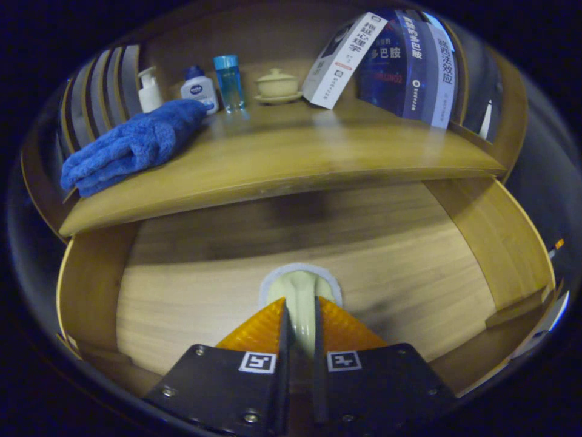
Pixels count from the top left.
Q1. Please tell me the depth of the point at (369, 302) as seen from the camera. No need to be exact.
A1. Approx. 16cm

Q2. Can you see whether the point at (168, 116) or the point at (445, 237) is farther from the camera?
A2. The point at (445, 237)

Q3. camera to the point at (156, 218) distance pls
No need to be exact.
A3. Approx. 27cm

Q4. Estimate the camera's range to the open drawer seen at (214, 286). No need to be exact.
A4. Approx. 19cm

